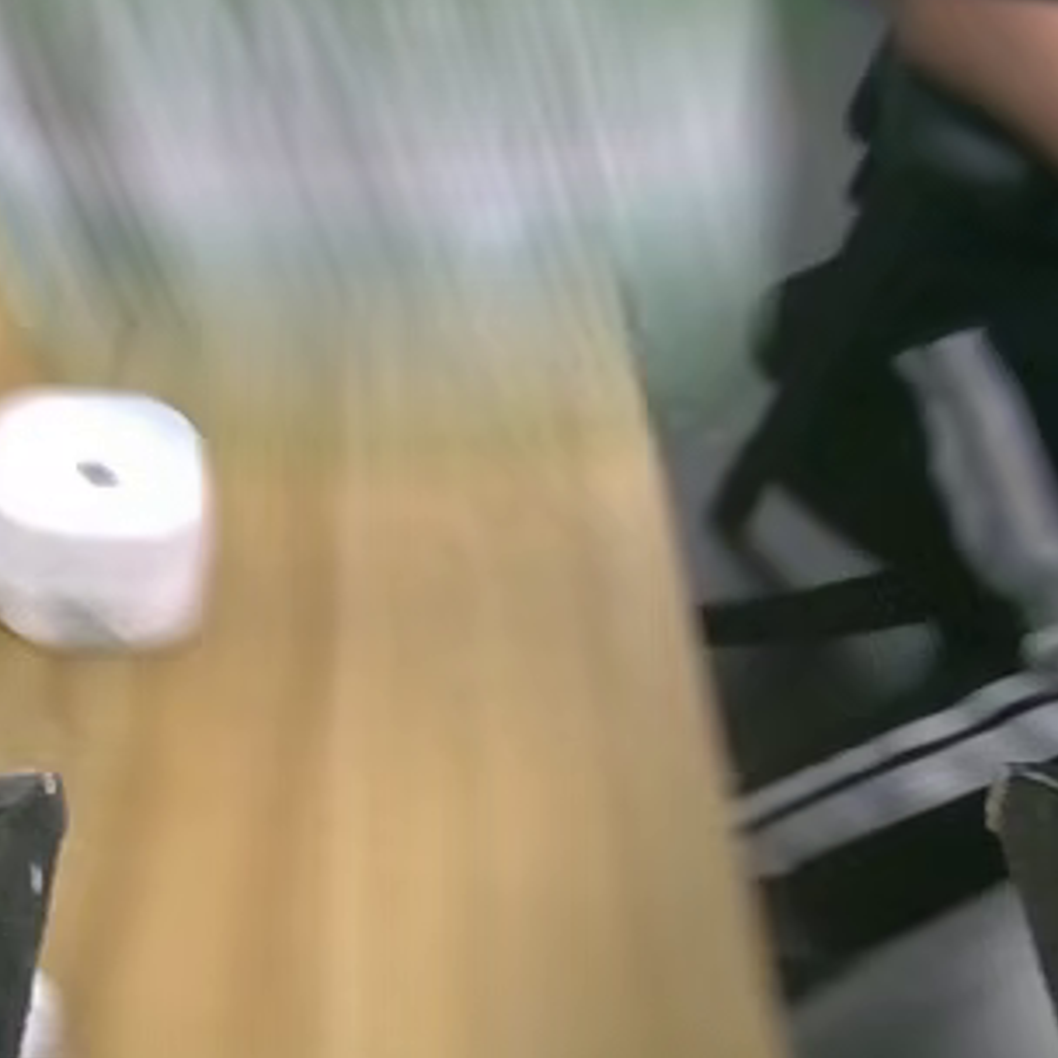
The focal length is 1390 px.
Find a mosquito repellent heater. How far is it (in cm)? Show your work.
Pixel: (67, 513)
Edges: (55, 391), (55, 645)
Span in the image = 645 - 391 = 254 px
Real span: about 6.8 cm
Depth = focal length * real span / span in the image = 1390 * 6.8 / 254 = 37.2 cm
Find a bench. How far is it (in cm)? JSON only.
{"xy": [426, 1031], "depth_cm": 29.9}
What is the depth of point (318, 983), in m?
0.303
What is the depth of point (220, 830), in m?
0.327
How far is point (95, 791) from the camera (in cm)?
33.2
